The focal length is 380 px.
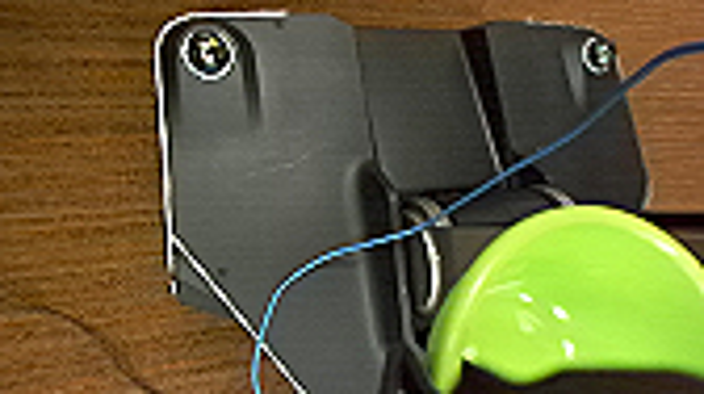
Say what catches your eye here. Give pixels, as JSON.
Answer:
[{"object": "green bowl", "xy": [567, 303]}]

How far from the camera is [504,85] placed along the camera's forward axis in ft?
1.72

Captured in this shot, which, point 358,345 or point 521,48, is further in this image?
point 521,48

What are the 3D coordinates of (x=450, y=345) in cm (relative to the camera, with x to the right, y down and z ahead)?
(3.3, 5.0, 12.8)

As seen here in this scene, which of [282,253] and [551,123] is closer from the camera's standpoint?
[282,253]

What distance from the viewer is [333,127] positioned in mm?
439

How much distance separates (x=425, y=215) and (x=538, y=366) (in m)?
0.23

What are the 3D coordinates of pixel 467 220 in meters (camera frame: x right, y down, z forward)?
(0.108, 0.021, 0.358)

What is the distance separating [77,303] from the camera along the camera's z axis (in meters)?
0.58

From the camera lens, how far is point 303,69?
17.56 inches

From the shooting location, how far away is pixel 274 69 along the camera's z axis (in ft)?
1.43

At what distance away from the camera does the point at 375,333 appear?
1.309ft

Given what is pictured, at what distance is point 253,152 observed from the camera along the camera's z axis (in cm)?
41.4

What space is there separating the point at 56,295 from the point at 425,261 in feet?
1.86

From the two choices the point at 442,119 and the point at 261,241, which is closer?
the point at 261,241

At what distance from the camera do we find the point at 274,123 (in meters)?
0.43

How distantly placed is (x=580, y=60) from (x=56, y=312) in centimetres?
90.0

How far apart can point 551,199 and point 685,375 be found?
324mm
